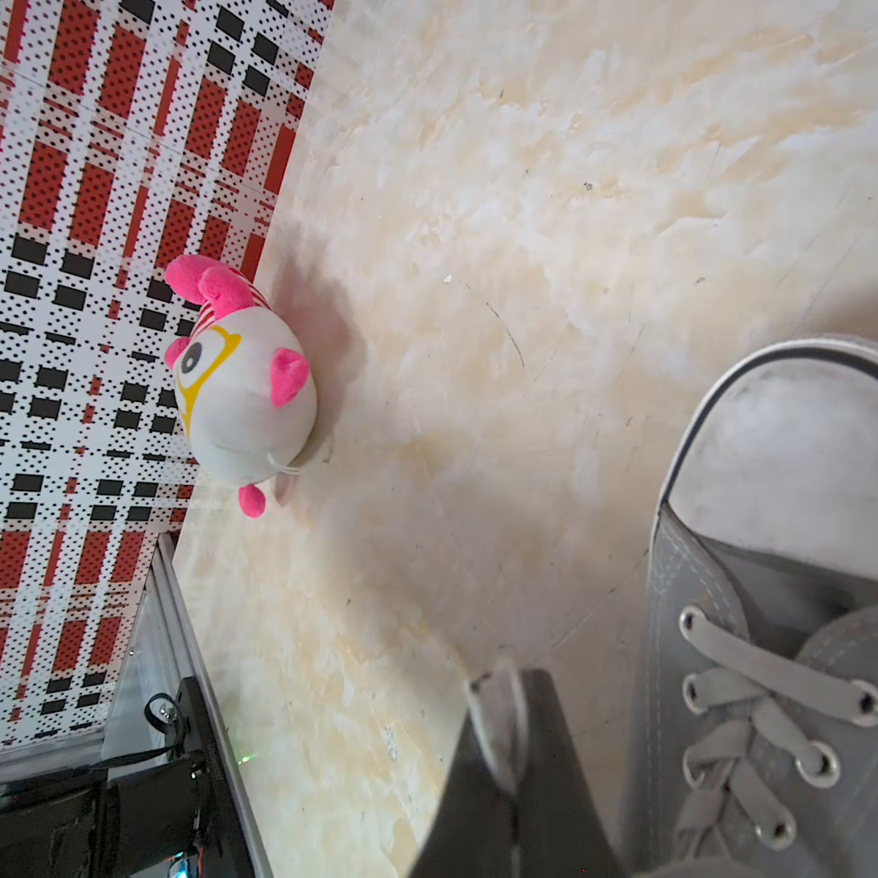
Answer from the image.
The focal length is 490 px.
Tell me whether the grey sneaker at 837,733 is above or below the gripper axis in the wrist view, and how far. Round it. Down by 2 cm
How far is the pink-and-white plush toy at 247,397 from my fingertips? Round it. 29 cm
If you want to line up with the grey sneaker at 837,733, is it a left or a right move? Right
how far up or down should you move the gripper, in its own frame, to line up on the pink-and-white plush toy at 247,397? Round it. Down by 4 cm
